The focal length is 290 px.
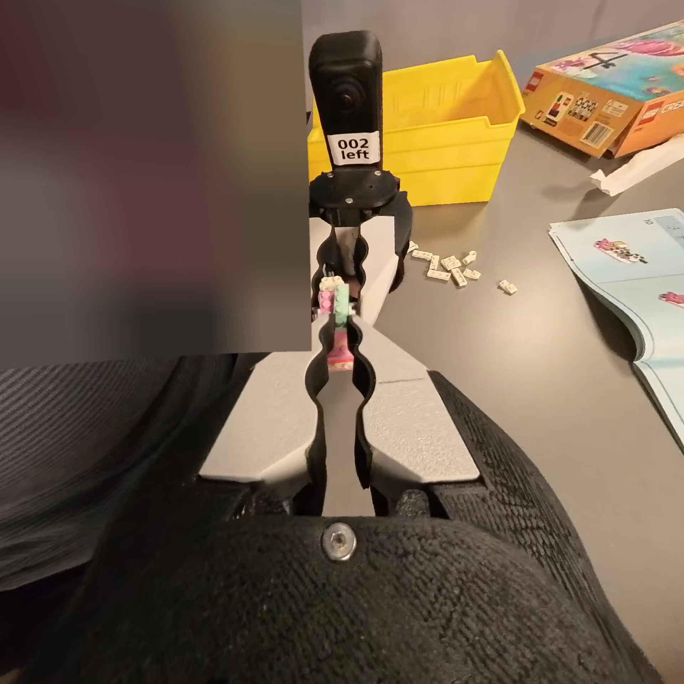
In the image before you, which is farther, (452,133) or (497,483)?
(452,133)

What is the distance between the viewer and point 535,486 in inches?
2.45

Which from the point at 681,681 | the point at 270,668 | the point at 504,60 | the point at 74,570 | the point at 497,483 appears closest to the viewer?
the point at 270,668

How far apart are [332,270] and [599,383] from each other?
23.1 cm

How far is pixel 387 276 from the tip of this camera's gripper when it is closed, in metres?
0.06

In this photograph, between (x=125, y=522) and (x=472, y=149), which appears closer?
(x=125, y=522)

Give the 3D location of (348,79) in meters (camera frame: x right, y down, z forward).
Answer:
(0.004, -0.163, 0.177)

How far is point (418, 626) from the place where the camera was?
0.135 ft

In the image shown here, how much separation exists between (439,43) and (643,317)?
2.89m

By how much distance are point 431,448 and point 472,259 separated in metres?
0.30

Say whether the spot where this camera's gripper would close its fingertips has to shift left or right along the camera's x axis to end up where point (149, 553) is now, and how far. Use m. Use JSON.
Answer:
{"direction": "left", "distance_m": 0.034}

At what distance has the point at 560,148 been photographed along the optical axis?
41.8cm

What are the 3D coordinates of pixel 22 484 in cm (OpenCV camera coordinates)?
(-19.9, 8.9, 17.9)

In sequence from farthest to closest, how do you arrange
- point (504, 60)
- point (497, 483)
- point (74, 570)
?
point (504, 60)
point (74, 570)
point (497, 483)

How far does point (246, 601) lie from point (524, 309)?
0.31 m

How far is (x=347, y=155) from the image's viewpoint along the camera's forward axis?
0.23 meters

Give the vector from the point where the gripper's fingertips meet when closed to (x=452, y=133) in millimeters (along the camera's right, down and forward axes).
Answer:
(121, -215, 160)

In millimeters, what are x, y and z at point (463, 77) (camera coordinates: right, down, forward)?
(179, -390, 423)

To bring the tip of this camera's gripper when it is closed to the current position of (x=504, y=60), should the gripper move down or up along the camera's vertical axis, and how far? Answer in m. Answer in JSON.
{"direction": "up", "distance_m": 0.351}

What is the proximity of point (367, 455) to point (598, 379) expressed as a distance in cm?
25.5

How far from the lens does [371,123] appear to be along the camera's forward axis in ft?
0.67

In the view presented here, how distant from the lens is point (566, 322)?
0.26 m

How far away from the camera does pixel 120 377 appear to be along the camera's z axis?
21.2 cm

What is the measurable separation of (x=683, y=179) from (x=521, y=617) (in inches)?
20.85

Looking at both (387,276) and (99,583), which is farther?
(387,276)

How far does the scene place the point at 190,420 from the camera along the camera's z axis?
30.1 cm

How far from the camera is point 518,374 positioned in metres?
0.24
